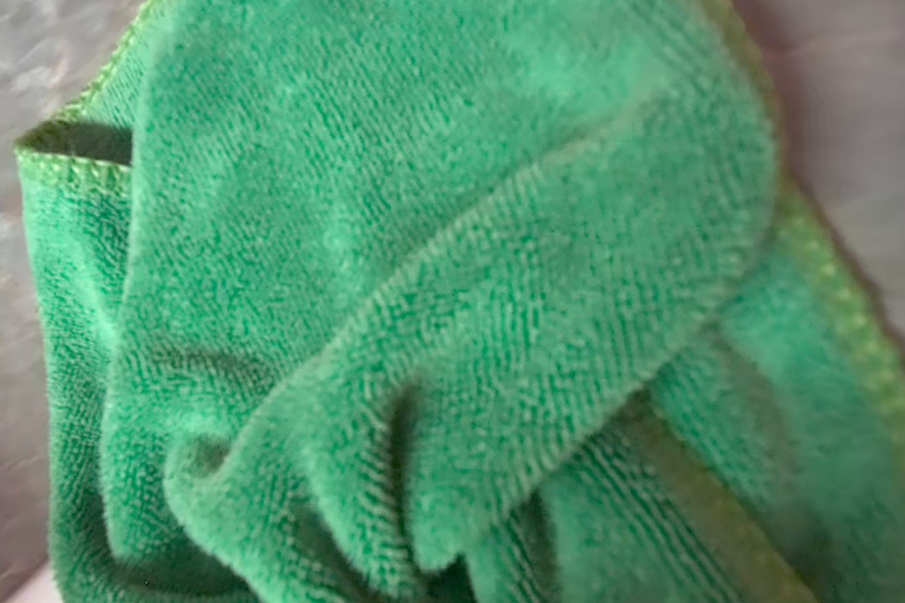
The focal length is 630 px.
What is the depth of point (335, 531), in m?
0.087
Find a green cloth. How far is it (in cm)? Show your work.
Location: (400, 244)
Endpoints: (50, 414), (895, 346)
Apparent size = √((895 - 50)² + (414 - 346)²) = 848 px
True size ≈ 14.3 cm
Depth = focal length × true size / apparent size = 630 × 14.3 / 848 = 10.6 cm
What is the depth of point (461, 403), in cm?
8.7
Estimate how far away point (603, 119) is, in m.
0.090
